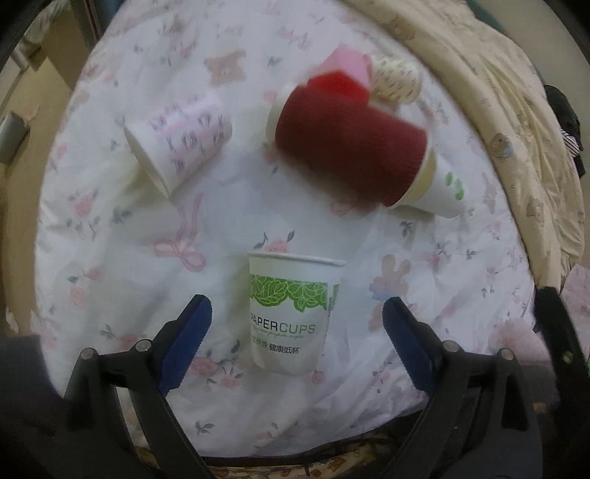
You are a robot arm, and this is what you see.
**Question:** For a loop over y counting down from height-1 in top-left-origin pixel coordinates, which is reached first, the lilac-print cup @ (x=185, y=133) or the green-logo white cup @ (x=294, y=290)?
**Answer:** the green-logo white cup

**Question:** If I'm looking into the lens and want the lilac-print cup @ (x=185, y=133) moved next to the green-logo white cup @ (x=294, y=290), do I move it to my left or right?
**Answer:** left

**Question:** Seen by the camera, which item is not farther left, the green-logo white cup @ (x=294, y=290) or the lilac-print cup @ (x=185, y=133)?
**Answer:** the green-logo white cup

